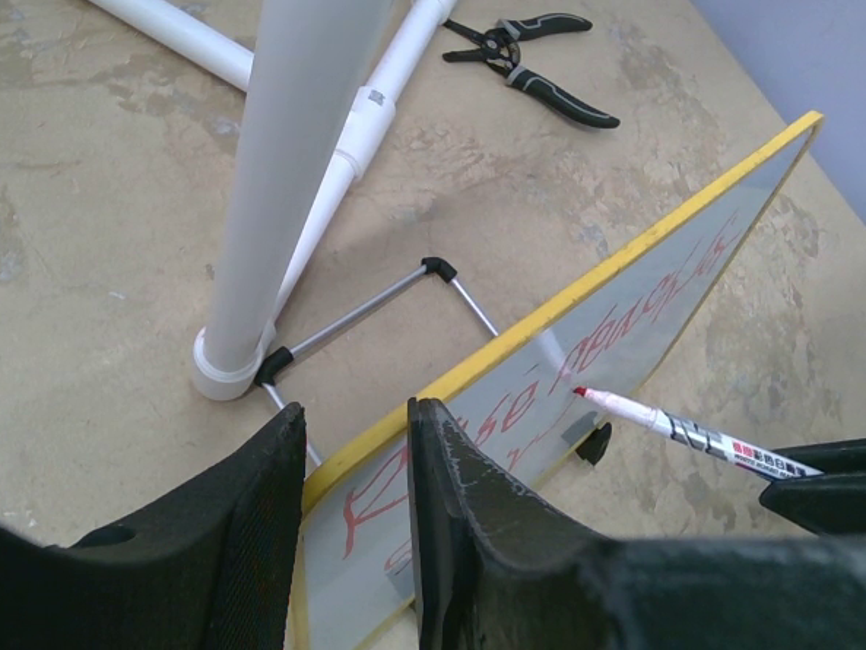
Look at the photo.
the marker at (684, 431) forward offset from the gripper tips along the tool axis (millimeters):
48
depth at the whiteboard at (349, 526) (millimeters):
169
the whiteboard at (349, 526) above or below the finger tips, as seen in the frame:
below
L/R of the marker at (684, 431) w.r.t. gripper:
right
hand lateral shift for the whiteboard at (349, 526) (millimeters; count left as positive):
6
